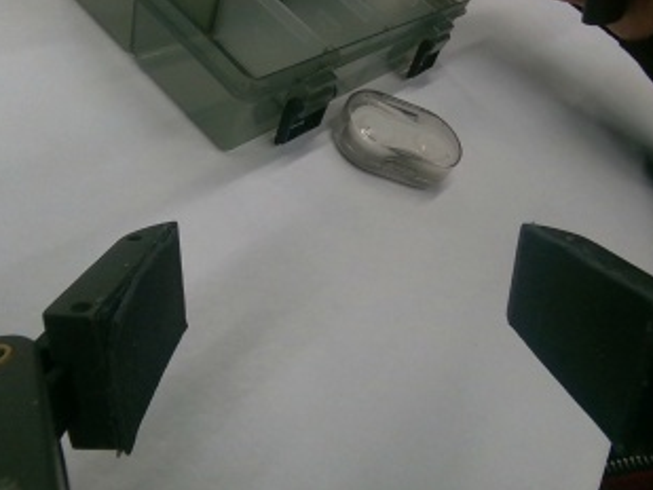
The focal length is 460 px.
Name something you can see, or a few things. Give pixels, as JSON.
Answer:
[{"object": "smoky see-through compartment box", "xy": [256, 43]}, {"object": "small clear oval case", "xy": [396, 136]}]

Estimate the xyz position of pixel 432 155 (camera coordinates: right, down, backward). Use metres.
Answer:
(0.051, -0.044, -0.225)

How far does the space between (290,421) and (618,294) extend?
104 mm

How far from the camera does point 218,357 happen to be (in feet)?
0.484

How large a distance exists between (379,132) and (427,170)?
0.097 feet

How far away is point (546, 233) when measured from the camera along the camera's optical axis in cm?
9.2

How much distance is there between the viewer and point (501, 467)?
0.171m

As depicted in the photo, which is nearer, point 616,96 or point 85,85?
point 85,85

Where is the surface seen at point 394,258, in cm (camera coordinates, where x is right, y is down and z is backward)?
(2.9, 0.6, -20.3)

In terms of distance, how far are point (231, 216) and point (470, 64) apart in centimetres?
23.7

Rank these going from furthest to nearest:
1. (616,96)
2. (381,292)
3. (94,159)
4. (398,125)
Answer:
(616,96)
(398,125)
(381,292)
(94,159)

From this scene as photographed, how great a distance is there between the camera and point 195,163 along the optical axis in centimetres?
18.4

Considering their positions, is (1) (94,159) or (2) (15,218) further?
(1) (94,159)

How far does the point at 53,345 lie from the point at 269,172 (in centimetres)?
14.4

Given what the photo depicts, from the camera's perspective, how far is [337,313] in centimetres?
17.6

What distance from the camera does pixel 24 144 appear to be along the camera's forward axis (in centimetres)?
15.7

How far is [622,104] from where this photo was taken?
0.405 meters

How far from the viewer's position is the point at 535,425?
0.188 m
